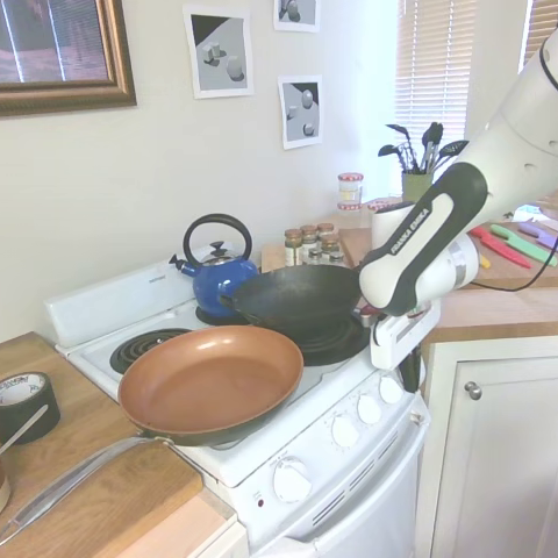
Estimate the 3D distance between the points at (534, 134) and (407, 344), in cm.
41.6
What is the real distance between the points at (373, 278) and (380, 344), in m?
0.155
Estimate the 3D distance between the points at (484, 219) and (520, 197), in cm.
4.1
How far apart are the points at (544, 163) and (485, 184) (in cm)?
5.5
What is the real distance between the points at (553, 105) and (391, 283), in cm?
26.8
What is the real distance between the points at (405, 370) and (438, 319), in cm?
11.9
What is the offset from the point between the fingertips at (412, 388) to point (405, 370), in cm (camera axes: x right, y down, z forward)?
-2.1, -3.9, -2.4
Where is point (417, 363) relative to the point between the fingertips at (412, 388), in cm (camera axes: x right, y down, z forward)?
0.4, -5.1, -2.0
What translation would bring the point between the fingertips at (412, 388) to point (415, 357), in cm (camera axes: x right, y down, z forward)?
-0.4, -6.3, -3.0
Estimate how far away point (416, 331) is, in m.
0.793
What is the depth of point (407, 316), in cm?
76.3
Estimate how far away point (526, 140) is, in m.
0.449
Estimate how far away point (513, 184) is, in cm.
47.1
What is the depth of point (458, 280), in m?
0.641
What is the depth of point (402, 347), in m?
0.763
